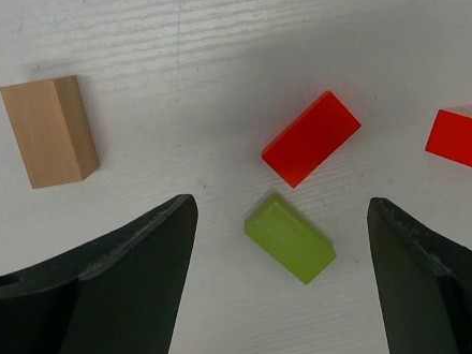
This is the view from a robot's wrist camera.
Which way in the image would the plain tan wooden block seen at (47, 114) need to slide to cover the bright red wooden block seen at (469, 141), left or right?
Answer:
right
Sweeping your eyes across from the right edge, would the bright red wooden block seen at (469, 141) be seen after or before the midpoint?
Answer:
before
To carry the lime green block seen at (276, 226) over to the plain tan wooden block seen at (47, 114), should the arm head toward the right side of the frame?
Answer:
no
